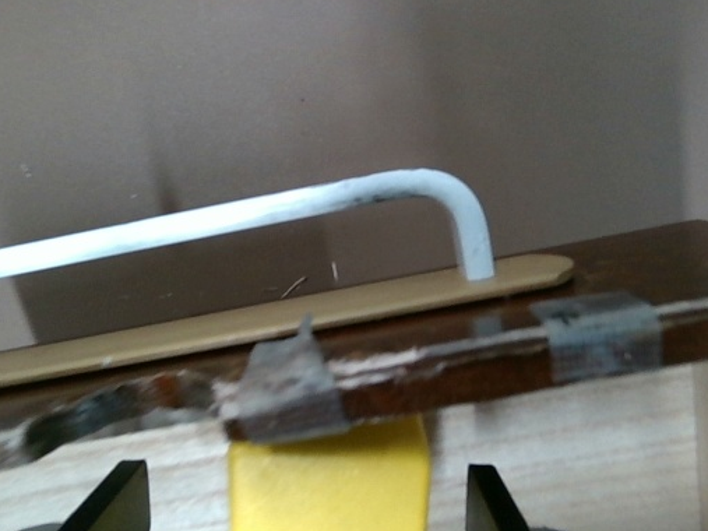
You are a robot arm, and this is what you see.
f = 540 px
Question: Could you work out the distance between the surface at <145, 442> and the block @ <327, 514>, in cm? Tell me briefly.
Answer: The distance from the surface at <145, 442> to the block @ <327, 514> is 9.0 centimetres.

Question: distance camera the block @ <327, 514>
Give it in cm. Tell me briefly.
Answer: Along the camera's viewing axis, the block @ <327, 514> is 14.9 centimetres out.

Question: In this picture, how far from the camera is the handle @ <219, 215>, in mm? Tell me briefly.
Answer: The handle @ <219, 215> appears at a camera distance of 143 millimetres.

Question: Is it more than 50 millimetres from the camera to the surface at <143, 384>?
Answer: Yep

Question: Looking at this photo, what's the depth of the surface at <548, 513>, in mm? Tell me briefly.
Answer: From the viewpoint of this photo, the surface at <548, 513> is 224 millimetres away.

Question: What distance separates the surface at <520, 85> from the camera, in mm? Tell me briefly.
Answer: Seen from the camera, the surface at <520, 85> lies at a depth of 266 millimetres.

